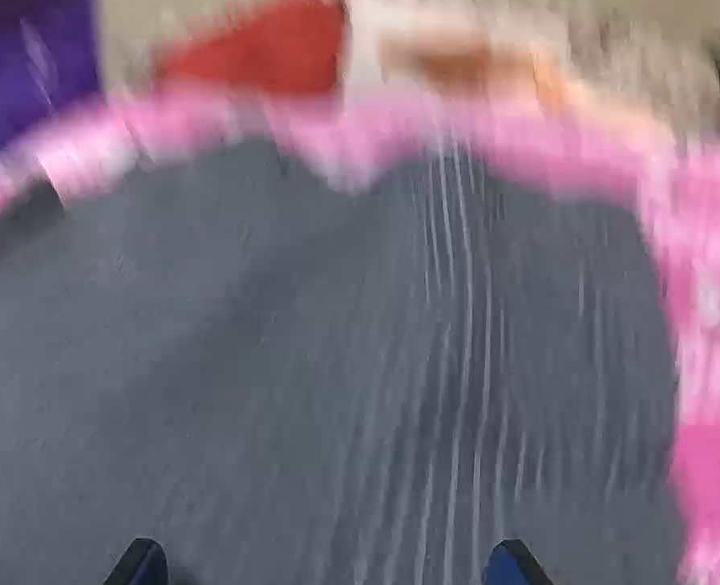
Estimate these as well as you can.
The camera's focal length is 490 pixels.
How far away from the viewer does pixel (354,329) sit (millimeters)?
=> 214mm
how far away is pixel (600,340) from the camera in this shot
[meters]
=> 0.211m
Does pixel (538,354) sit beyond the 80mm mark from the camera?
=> Yes
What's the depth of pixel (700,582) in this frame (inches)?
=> 5.7in
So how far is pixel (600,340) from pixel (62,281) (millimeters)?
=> 290mm
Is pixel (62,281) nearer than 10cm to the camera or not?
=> No
